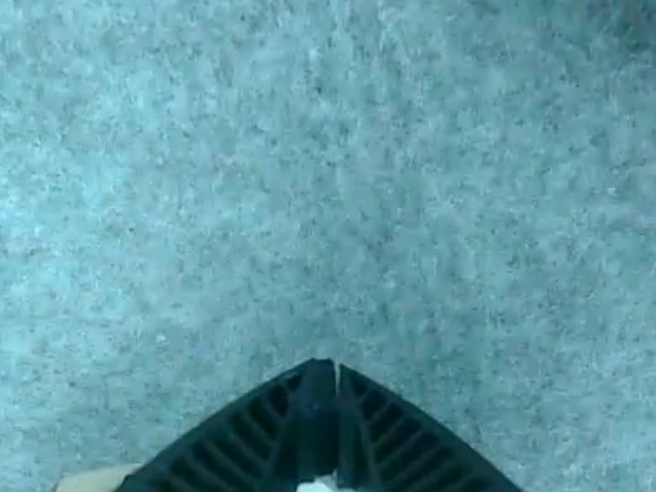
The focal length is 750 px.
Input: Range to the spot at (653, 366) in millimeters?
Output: 216 millimeters
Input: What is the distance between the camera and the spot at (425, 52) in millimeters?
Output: 195 millimeters
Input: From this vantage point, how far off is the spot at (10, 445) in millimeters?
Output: 246 millimeters
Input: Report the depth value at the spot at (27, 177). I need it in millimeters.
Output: 215 millimeters
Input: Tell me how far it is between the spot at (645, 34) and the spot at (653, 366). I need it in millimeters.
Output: 95 millimeters
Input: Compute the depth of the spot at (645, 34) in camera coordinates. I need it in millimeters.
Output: 189 millimeters
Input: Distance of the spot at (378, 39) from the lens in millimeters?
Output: 195 millimeters
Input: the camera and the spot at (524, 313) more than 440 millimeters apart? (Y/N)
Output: N
